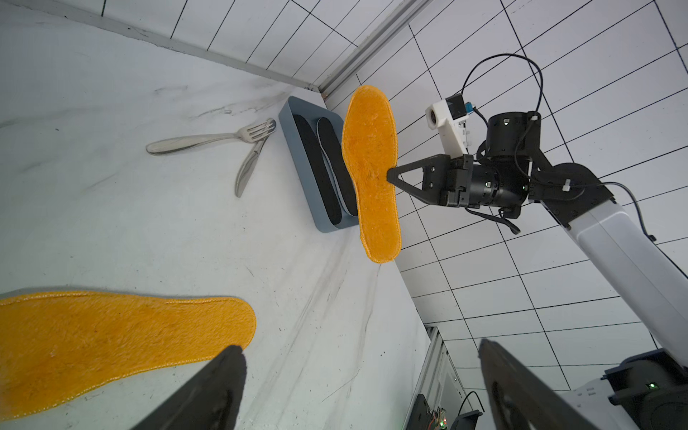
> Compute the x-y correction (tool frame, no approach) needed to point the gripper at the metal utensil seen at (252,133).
17.8 centimetres to the left; 1.9 centimetres up
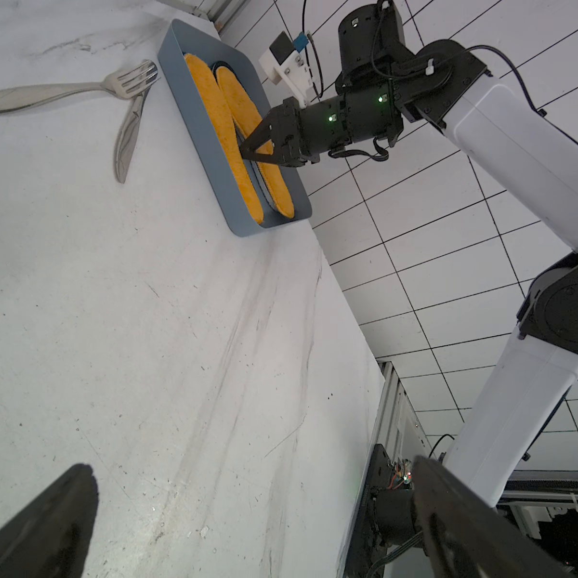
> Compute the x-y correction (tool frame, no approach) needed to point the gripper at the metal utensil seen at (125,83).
13.2 centimetres to the left; 11.8 centimetres up
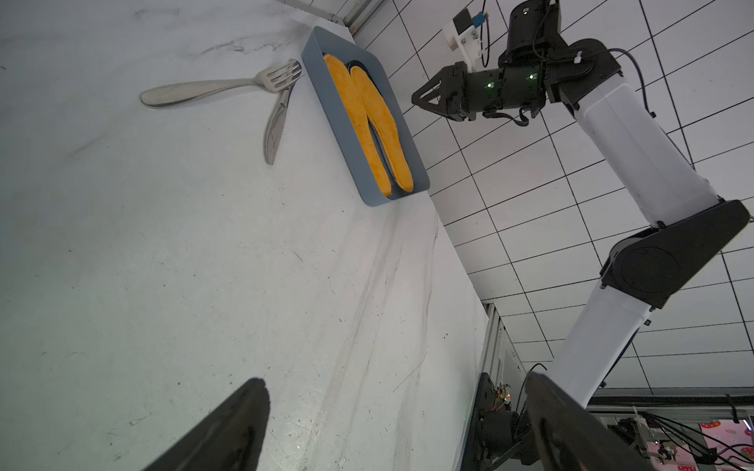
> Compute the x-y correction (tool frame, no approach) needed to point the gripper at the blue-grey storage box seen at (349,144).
5.9 centimetres to the left; 2.4 centimetres up
